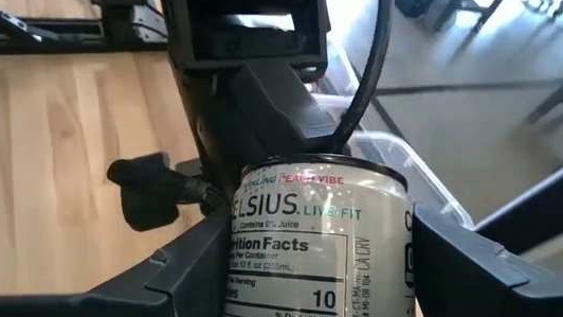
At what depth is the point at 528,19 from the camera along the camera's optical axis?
169.69 inches

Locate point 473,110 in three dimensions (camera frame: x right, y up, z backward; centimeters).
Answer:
(147.9, 36.6, -260.1)

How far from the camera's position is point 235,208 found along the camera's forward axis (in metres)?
0.100

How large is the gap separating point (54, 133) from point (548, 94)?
12.820 ft

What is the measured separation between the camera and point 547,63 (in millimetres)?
3625

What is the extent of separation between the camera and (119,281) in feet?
0.207

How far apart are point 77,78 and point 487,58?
366.4 centimetres

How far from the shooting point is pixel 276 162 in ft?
0.305

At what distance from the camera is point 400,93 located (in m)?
2.467

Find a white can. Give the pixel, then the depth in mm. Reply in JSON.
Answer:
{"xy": [320, 263], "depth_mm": 80}

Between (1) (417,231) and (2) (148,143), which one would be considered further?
(2) (148,143)

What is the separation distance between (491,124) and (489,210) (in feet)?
2.977

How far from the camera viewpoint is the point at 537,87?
3.177 m

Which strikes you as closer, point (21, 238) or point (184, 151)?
point (21, 238)

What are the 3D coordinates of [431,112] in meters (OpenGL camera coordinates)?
(1.065, 0.323, -2.418)

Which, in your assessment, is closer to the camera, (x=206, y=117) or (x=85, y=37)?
(x=206, y=117)

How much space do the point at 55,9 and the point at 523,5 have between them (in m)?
5.575

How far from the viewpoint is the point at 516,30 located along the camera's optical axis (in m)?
3.988
